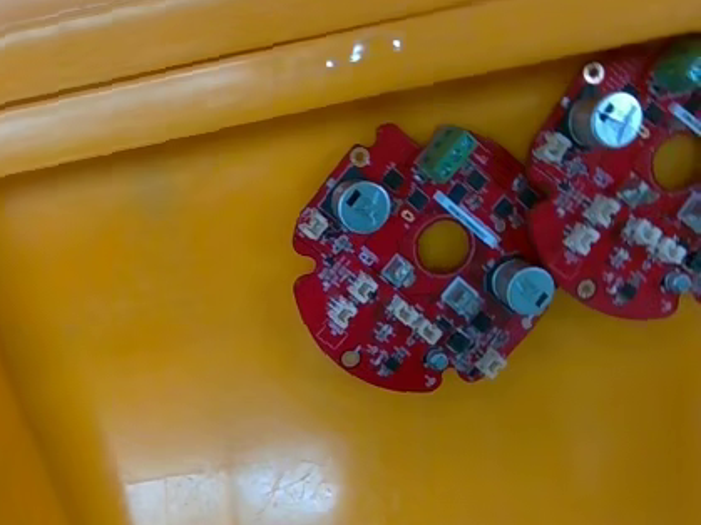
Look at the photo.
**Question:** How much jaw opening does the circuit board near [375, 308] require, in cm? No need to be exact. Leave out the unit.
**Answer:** 8

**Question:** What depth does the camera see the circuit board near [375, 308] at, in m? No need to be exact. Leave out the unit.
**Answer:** 0.23

